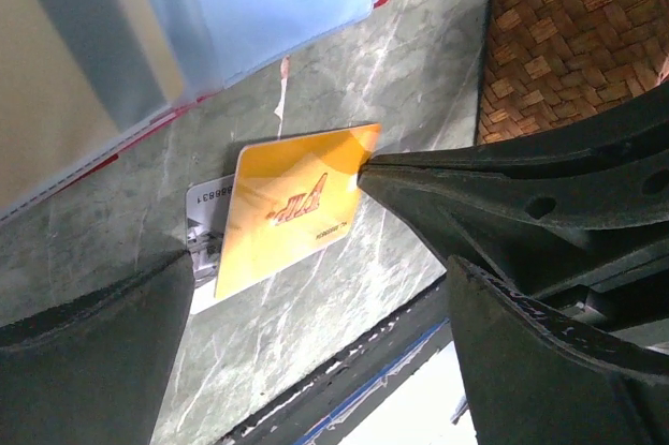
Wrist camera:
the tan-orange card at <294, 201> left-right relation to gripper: left
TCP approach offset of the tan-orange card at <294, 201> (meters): 0.03
